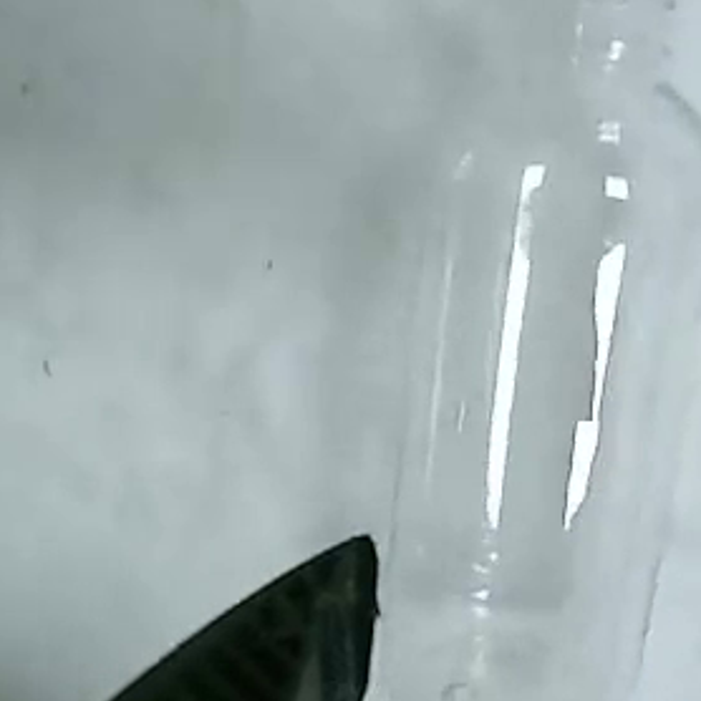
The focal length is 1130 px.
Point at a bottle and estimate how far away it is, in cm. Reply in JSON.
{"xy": [561, 283], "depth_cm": 18.1}
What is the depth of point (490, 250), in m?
0.18
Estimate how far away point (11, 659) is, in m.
0.20
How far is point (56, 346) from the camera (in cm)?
18.5
